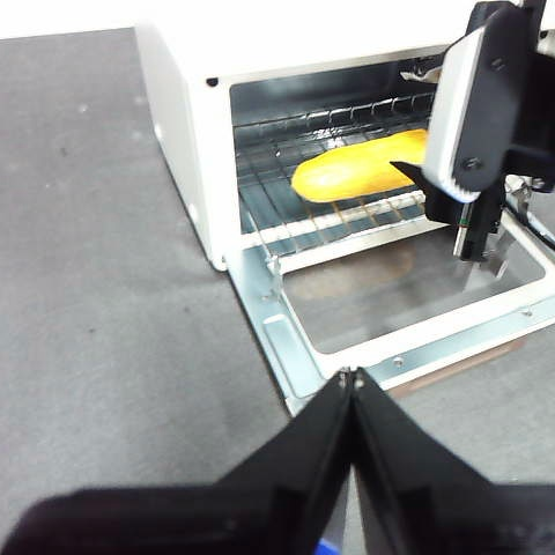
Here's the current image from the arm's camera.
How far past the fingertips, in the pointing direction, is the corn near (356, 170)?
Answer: Only counting the approach direction, the corn near (356, 170) is forward of the fingertip plane by 0.318 metres.
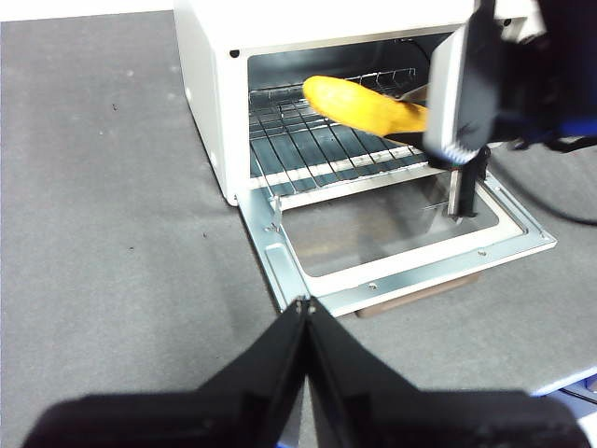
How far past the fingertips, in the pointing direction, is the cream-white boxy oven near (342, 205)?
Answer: Only counting the approach direction, the cream-white boxy oven near (342, 205) is forward of the fingertip plane by 0.368 metres.
